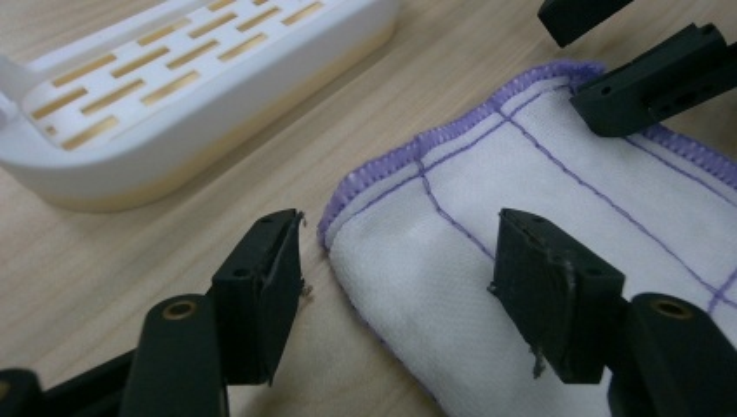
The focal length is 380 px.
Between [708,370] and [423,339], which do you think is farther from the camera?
[423,339]

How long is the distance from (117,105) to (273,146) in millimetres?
52

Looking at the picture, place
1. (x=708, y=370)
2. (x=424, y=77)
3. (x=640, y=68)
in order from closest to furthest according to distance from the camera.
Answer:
(x=708, y=370) < (x=640, y=68) < (x=424, y=77)

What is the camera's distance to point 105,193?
110mm

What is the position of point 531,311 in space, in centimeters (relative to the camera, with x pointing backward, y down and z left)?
(-7.9, 2.2, -3.4)

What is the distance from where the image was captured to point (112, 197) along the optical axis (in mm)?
112

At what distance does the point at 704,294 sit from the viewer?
3.82 inches

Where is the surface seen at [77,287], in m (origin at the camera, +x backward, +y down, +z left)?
(-0.106, 0.022, 0.083)

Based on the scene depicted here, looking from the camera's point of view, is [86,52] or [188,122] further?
[86,52]

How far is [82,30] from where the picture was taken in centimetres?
15.7

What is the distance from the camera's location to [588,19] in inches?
6.27

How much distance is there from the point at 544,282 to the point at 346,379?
0.191ft

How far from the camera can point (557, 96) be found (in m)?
0.146

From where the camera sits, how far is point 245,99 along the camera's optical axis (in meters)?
0.124

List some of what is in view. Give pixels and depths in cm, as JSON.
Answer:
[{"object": "white fabric", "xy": [452, 252], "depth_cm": 9.7}]

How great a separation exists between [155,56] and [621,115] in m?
0.168

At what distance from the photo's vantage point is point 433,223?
0.101 m

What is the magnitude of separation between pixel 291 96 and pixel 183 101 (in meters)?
0.040
